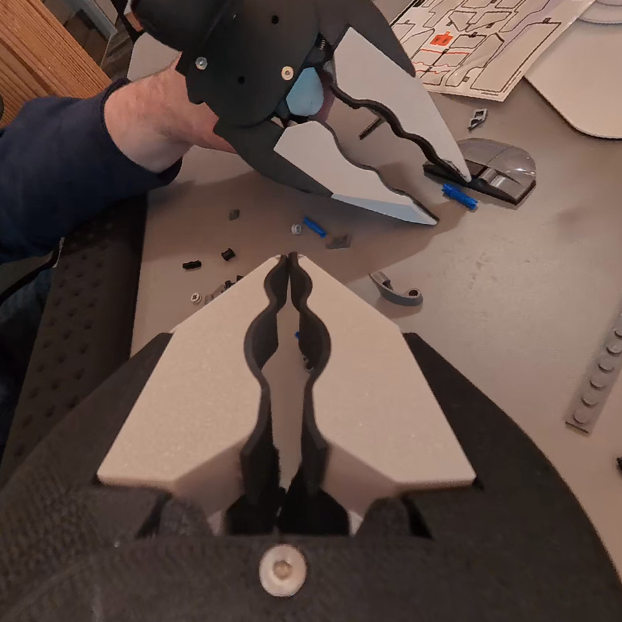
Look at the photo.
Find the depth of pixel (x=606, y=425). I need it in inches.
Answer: About 6 inches from the camera.
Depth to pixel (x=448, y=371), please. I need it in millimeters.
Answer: Its depth is about 87 millimeters.
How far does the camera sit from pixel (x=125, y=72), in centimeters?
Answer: Roughly 301 centimeters.
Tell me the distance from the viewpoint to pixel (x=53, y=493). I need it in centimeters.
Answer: Pixel (x=53, y=493) sits about 6 centimeters away.
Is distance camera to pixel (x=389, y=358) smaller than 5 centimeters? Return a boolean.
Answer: False
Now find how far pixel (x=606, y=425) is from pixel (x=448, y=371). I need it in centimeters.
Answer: 12 centimeters or so.
